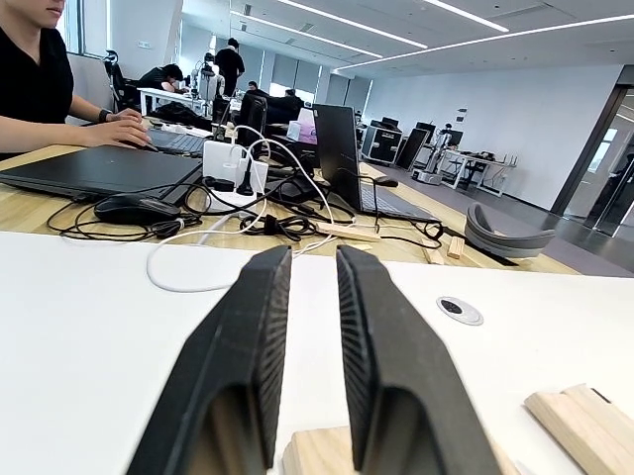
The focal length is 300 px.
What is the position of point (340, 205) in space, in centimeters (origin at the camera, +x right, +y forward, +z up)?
(6.6, 77.7, 10.3)

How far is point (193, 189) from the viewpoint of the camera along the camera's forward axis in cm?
60.3

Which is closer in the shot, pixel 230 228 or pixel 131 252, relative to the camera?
pixel 131 252

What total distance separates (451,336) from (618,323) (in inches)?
13.42

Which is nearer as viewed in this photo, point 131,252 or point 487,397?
point 487,397

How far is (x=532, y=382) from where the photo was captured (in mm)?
300

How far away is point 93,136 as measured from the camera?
74.8 centimetres

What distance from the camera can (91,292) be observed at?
28.0 cm

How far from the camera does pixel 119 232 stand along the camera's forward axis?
39.9cm

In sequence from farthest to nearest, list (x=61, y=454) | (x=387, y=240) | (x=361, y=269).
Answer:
(x=387, y=240)
(x=61, y=454)
(x=361, y=269)

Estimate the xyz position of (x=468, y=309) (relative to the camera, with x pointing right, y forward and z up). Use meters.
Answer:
(0.207, 0.406, -0.087)

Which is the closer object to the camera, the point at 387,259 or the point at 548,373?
the point at 548,373

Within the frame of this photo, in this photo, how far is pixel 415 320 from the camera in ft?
0.214

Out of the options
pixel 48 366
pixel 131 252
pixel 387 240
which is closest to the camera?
pixel 48 366

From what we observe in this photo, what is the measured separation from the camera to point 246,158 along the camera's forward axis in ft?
1.945

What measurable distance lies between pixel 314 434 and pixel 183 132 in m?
1.279

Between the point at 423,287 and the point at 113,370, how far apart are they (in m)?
0.377

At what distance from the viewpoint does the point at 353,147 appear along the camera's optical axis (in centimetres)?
70.0

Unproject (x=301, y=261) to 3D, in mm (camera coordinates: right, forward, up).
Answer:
(-19, 427, -24)

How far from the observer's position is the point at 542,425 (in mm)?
254

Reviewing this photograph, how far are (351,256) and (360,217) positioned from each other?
640mm

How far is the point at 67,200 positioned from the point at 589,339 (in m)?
0.765

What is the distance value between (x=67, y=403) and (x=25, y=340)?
7.3 centimetres
